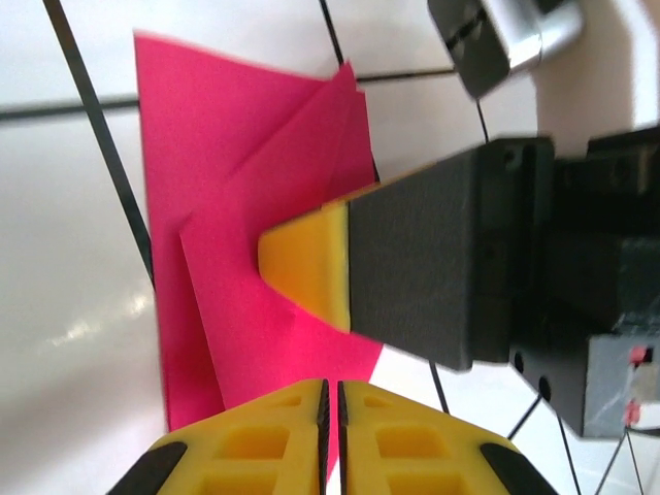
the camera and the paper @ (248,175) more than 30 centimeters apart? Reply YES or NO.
NO
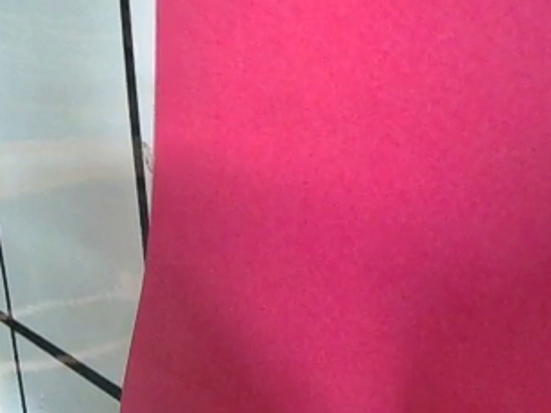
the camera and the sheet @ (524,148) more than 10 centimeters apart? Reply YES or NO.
NO
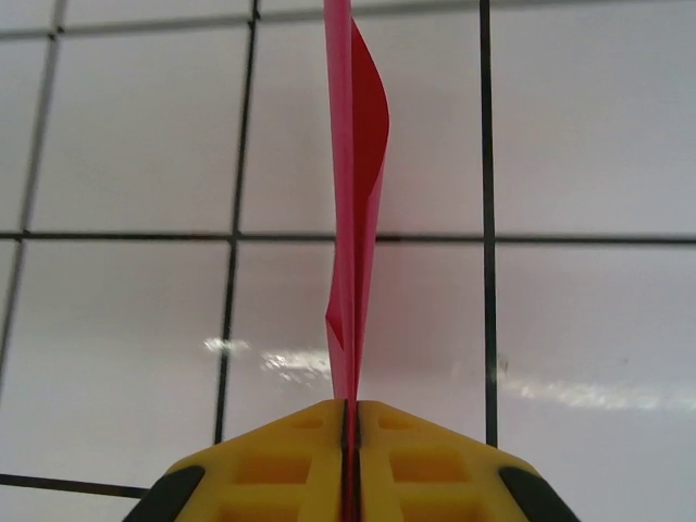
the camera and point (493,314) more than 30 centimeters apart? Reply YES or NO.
NO
